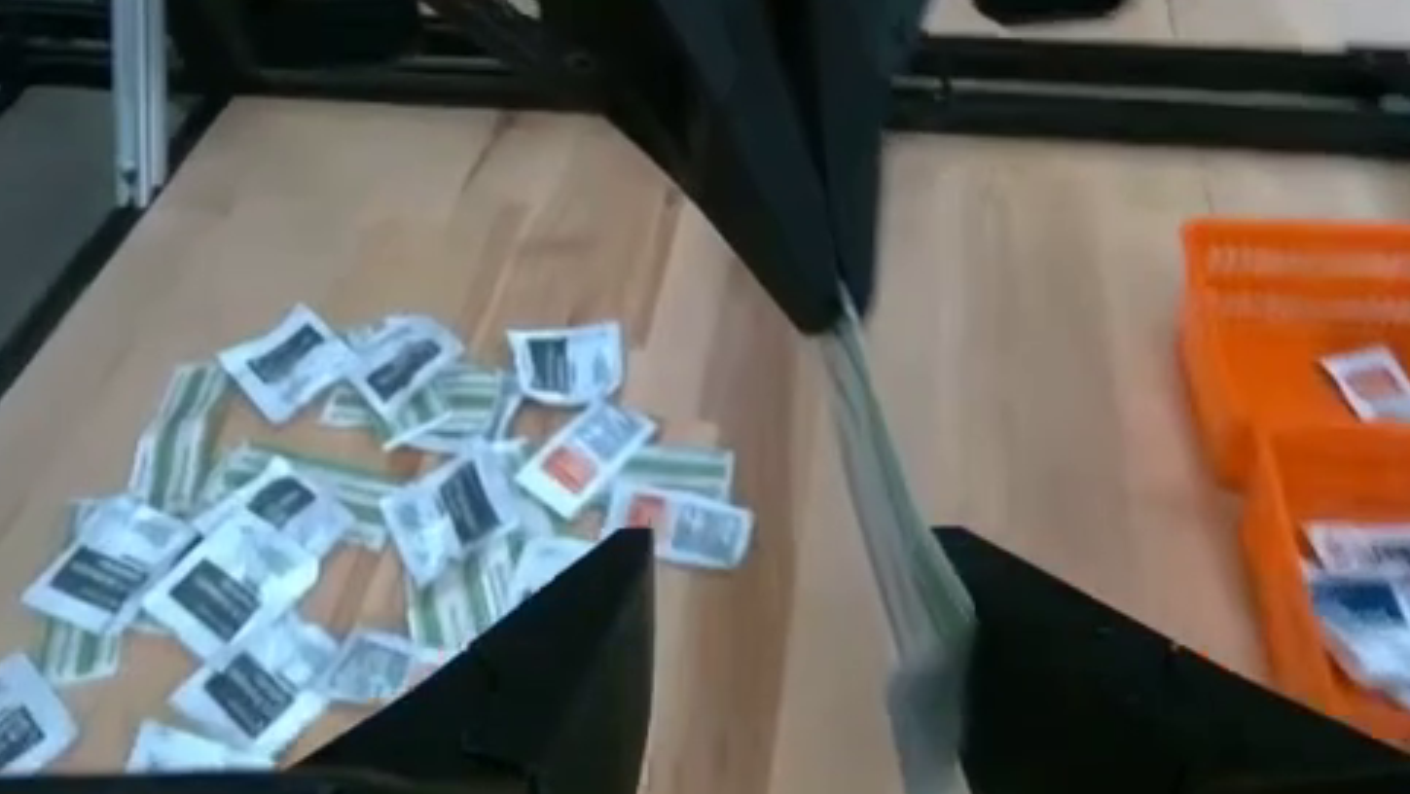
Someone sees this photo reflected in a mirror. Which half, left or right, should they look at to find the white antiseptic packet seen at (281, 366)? right
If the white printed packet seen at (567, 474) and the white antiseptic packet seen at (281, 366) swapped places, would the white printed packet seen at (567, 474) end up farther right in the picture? no
